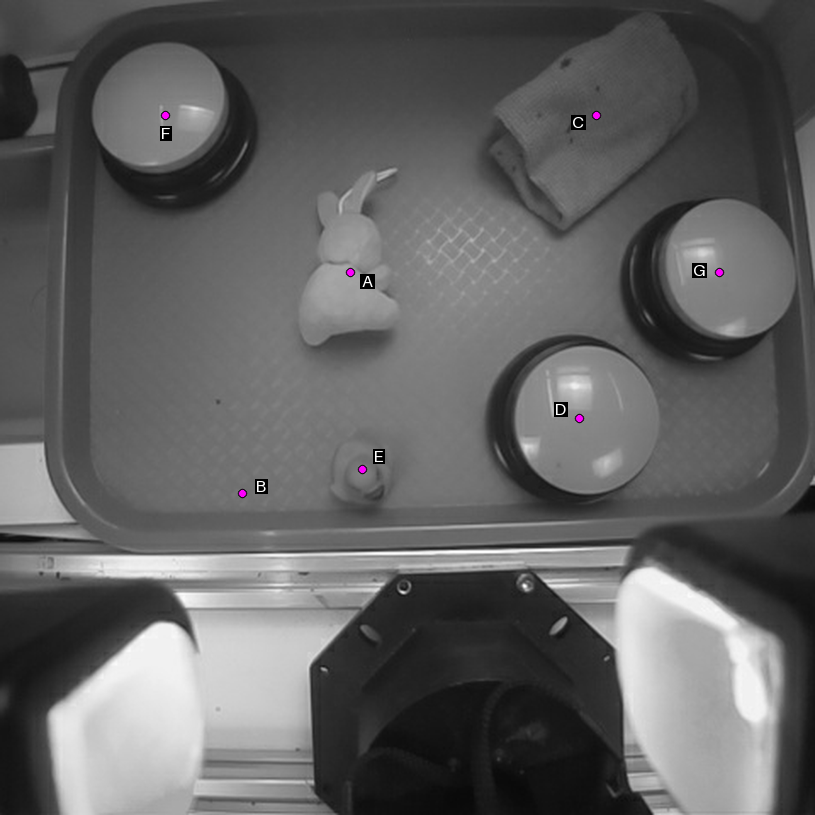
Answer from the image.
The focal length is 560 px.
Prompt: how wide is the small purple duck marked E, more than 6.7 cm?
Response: no

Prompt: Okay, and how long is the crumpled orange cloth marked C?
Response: 10.7 cm

